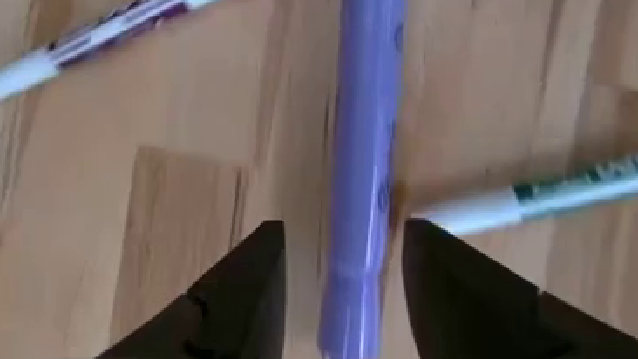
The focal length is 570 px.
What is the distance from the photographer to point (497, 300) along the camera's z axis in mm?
73

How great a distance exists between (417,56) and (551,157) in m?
0.049

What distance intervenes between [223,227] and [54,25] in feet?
0.293

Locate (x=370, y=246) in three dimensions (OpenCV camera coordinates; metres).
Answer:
(0.014, 0.019, 0.160)

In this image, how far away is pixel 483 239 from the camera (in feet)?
0.562

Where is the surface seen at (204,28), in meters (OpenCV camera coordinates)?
(-0.037, -0.048, 0.177)

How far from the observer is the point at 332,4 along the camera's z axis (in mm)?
171

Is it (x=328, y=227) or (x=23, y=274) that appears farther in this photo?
(x=23, y=274)

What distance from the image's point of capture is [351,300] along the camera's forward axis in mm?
163

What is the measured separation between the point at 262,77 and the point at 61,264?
9.4cm

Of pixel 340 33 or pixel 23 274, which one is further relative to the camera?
pixel 23 274

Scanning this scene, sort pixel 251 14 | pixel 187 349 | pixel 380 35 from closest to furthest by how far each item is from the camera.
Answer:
pixel 187 349 < pixel 380 35 < pixel 251 14

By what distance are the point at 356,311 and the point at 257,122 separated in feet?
0.211

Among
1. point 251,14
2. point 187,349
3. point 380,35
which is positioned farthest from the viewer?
point 251,14

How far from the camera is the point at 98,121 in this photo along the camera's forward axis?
18.5 centimetres

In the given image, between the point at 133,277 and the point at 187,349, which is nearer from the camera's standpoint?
the point at 187,349

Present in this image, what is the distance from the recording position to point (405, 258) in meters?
0.105

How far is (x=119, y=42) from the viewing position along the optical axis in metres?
0.175

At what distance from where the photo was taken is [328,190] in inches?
6.94

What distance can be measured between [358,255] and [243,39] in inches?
2.98

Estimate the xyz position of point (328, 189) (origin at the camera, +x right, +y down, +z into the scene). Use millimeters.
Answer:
(3, 3, 176)

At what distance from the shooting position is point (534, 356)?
0.061 metres

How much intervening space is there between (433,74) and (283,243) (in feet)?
0.306
